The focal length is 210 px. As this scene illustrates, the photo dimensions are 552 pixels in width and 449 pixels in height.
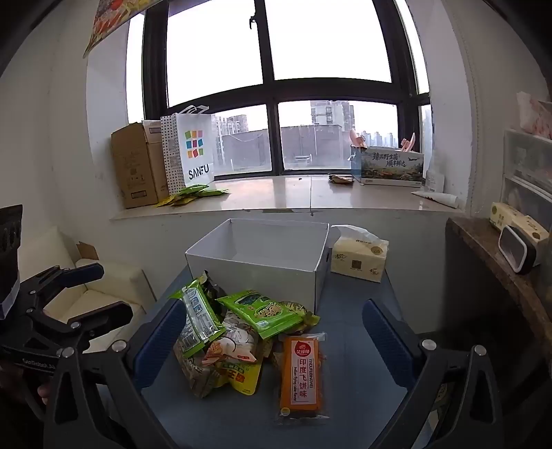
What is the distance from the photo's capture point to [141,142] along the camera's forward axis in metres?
0.721

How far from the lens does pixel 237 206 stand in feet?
2.214

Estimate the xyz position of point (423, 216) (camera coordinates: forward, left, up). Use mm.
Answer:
(532, -468, 70)

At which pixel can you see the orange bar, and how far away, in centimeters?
[302,373], 26.8 centimeters

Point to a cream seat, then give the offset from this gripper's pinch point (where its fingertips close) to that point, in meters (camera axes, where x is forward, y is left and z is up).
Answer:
[103,293], offset (0.748, 0.936, -0.267)

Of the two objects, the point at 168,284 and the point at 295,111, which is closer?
the point at 168,284

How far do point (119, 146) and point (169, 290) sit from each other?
73.6cm

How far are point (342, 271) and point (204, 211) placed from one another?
0.460 meters

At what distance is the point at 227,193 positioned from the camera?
860 millimetres

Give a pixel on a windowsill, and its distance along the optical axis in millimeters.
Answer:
(276,197), 736 millimeters

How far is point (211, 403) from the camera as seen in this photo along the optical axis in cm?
24.7

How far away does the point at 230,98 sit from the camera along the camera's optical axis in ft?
3.173

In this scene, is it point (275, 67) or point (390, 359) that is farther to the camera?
point (275, 67)

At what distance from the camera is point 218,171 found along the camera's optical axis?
1.201 metres

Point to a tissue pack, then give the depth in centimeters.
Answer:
[358, 257], 46.3 centimeters

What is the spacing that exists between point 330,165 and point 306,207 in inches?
23.44

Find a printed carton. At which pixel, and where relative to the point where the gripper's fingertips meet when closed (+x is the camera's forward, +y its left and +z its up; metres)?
[391, 165], offset (0.621, -0.501, 0.343)

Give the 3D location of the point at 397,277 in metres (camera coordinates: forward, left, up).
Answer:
(0.639, -0.439, -0.134)

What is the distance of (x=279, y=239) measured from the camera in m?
0.576

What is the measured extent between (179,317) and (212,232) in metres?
0.451

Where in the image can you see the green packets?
(265, 312)

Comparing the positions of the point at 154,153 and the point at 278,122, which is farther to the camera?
the point at 278,122

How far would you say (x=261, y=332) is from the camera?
271 mm
